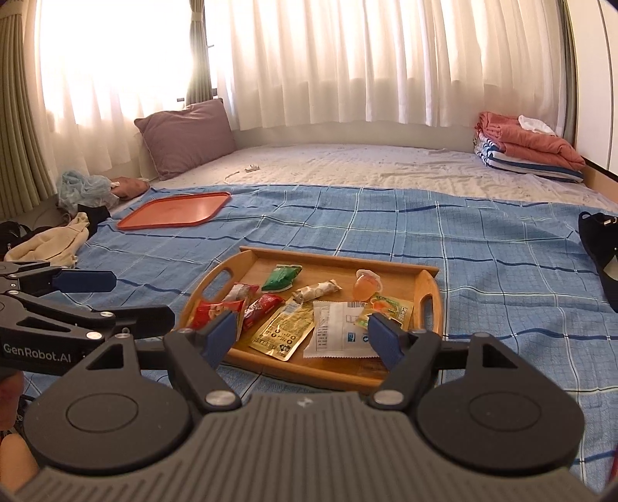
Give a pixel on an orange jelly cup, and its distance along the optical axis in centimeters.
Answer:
(367, 286), 41.4 centimeters

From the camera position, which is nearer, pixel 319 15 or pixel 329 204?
pixel 329 204

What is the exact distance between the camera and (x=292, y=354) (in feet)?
1.127

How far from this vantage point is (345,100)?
1497 millimetres

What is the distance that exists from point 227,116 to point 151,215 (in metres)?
1.178

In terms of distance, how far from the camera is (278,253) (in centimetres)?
53.9

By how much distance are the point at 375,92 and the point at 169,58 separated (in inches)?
49.71

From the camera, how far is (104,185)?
965mm

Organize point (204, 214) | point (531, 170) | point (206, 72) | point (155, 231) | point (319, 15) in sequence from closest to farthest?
point (155, 231) < point (204, 214) < point (531, 170) < point (319, 15) < point (206, 72)

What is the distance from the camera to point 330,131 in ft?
5.335

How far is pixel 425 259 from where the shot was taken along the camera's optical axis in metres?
0.522

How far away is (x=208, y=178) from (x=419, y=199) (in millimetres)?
915

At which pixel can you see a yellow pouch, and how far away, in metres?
(282, 332), 0.372 metres

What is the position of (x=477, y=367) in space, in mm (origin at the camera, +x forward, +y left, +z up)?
(62, -46, -32)

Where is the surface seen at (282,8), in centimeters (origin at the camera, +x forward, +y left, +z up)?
(128.3, 14.6, 142.9)

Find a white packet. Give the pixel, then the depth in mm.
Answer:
(336, 328), 334 mm

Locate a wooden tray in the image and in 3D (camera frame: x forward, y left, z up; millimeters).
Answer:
[431,288], at (400, -186, -62)

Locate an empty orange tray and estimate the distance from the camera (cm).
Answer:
(174, 212), 84.7 cm

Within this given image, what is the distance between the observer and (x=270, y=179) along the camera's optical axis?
1.097 m

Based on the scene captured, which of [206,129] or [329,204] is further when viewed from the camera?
[206,129]

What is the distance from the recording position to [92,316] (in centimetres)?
10.8

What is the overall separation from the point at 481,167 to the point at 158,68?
1.823 meters
